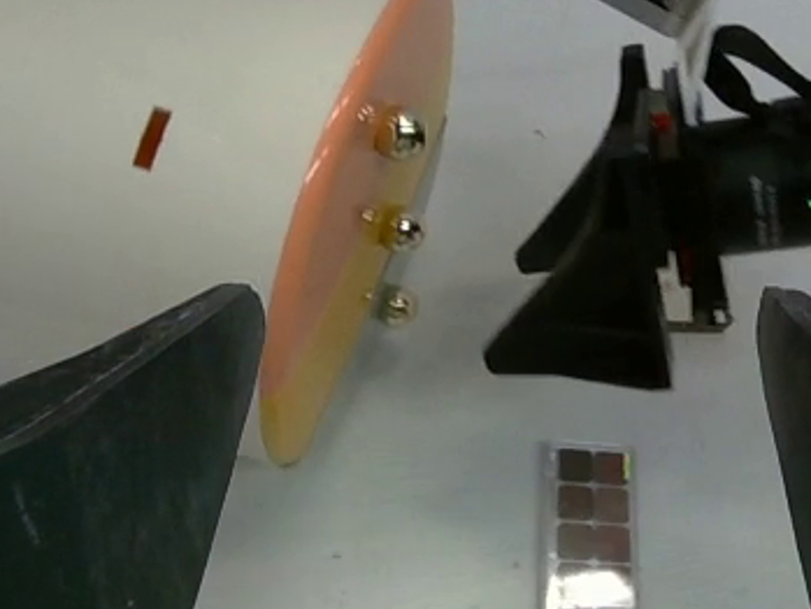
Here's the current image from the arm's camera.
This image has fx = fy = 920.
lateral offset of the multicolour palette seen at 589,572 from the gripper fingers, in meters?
Looks like 0.03 meters to the right.

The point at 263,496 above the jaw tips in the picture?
No.

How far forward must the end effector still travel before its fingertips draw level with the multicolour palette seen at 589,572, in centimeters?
Something like 7 centimeters.

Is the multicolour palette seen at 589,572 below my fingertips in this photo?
Yes.

